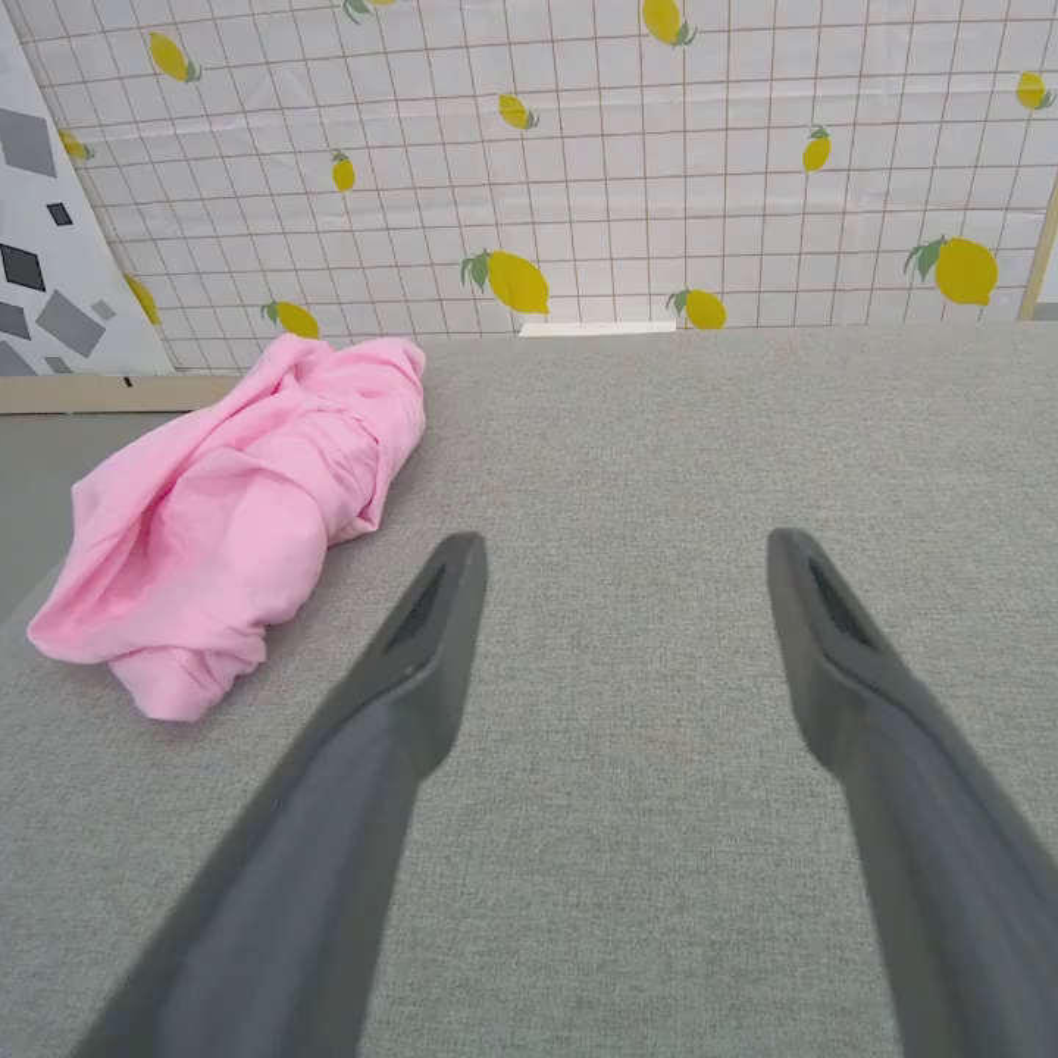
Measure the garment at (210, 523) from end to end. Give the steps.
Actual size: about 20.0 cm
Endpoints: (92, 662), (365, 342)
Size in pixels = sqrt((365 - 92)^2 + (662 - 342)^2) = 421 px
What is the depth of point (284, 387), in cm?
34.6
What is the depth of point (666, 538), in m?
0.30
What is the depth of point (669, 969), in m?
0.19
